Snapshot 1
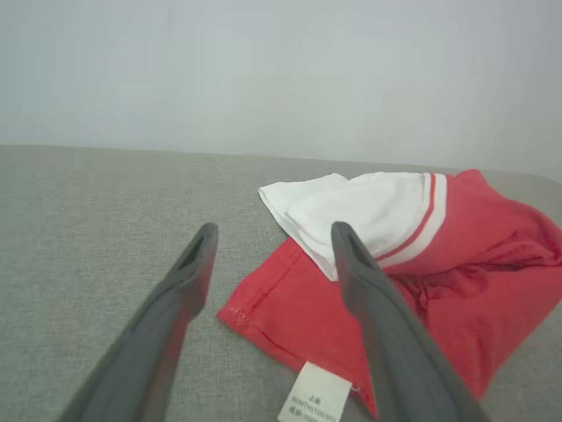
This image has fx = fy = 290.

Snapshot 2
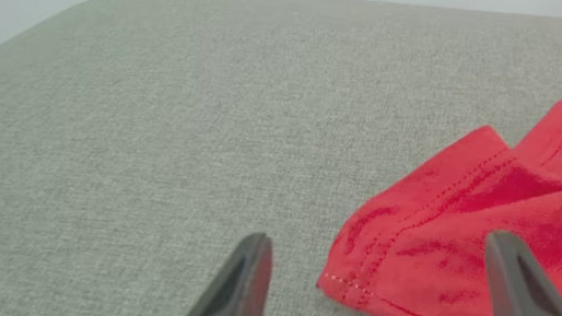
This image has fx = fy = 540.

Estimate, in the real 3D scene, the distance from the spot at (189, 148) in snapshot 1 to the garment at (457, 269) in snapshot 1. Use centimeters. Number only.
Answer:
46.4
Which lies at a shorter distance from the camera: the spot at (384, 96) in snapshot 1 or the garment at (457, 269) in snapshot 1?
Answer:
garment at (457, 269) in snapshot 1
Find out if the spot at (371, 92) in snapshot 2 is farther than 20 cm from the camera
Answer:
Yes.
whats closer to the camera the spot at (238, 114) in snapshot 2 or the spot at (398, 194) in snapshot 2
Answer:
spot at (398, 194) in snapshot 2
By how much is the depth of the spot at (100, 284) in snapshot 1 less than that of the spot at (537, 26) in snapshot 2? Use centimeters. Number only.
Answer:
19.1
